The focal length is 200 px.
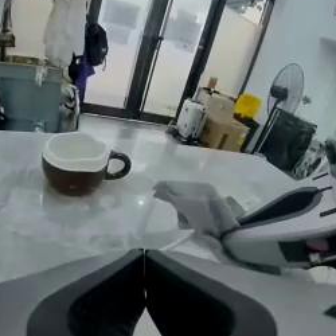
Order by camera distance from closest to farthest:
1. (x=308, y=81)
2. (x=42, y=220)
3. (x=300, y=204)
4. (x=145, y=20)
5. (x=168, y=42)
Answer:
(x=300, y=204) → (x=42, y=220) → (x=145, y=20) → (x=168, y=42) → (x=308, y=81)

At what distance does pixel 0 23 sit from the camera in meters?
1.343

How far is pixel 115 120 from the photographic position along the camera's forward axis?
2.700 meters

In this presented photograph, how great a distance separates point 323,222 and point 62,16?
239.5 centimetres

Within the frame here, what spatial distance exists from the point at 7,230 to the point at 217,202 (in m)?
0.236

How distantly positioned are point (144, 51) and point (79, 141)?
2508 millimetres

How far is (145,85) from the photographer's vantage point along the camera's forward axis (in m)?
2.608

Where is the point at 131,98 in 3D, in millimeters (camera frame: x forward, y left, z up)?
(2641, 495, 946)

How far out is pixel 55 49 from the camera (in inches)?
67.13

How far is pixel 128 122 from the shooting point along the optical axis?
2.775m

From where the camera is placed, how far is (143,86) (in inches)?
102.68

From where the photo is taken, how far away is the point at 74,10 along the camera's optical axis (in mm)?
1530

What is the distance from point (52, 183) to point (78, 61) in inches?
78.75

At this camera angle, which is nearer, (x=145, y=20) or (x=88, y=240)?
(x=88, y=240)

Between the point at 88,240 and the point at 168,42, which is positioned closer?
the point at 88,240

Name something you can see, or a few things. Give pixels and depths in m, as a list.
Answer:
- cup (77, 164): 0.252 m
- cloth (192, 202): 0.191 m

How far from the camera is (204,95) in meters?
2.523

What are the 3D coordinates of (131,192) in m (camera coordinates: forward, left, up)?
(0.335, 0.061, -0.042)
